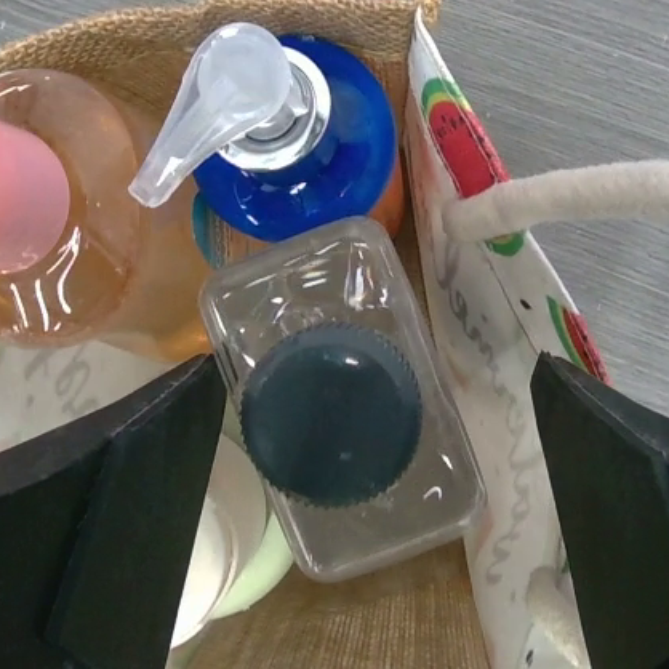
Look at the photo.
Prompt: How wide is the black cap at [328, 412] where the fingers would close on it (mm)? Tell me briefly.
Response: The black cap at [328, 412] measures 35 mm across.

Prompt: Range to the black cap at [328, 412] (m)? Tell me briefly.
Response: The black cap at [328, 412] lies at roughly 0.12 m from the camera.

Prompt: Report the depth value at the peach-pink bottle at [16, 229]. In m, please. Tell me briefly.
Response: In camera coordinates, the peach-pink bottle at [16, 229] has a depth of 0.12 m.

